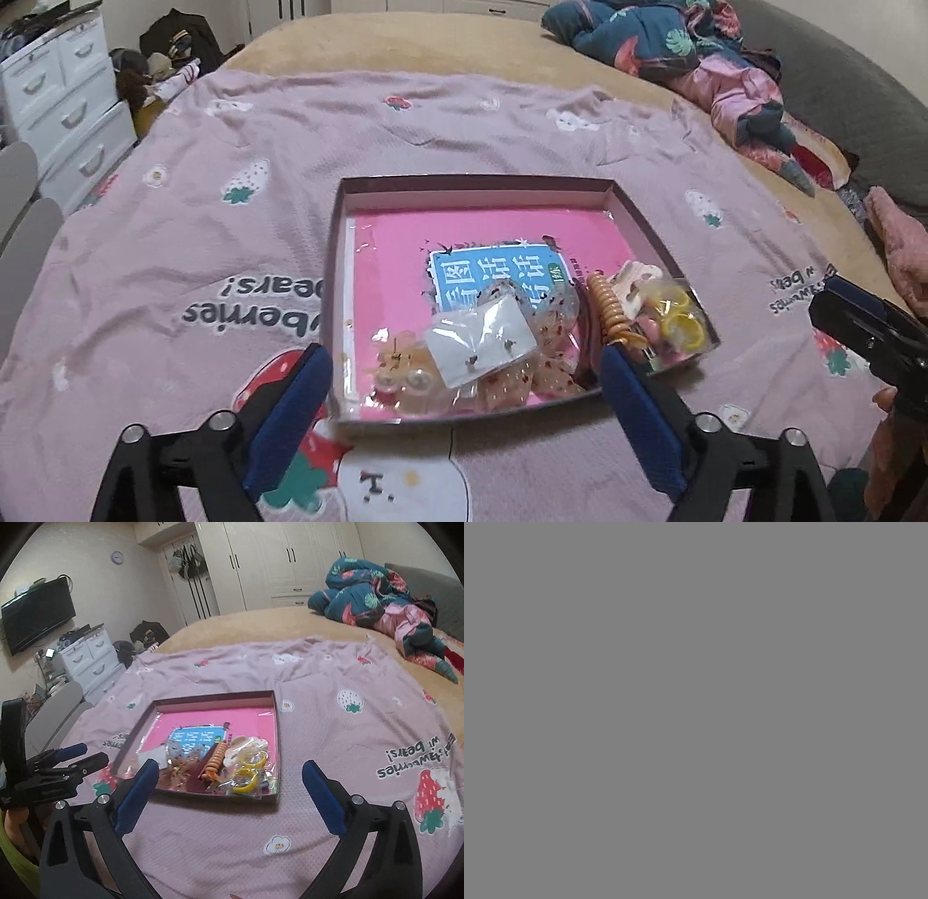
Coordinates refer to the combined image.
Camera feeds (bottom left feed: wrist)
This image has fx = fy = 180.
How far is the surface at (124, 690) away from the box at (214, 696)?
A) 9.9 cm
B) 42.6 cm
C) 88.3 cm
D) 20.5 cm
B)
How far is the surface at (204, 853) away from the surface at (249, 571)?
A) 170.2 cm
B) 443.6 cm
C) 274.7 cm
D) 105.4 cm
C)
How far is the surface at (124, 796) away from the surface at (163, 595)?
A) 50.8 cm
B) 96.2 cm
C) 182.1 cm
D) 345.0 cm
D)
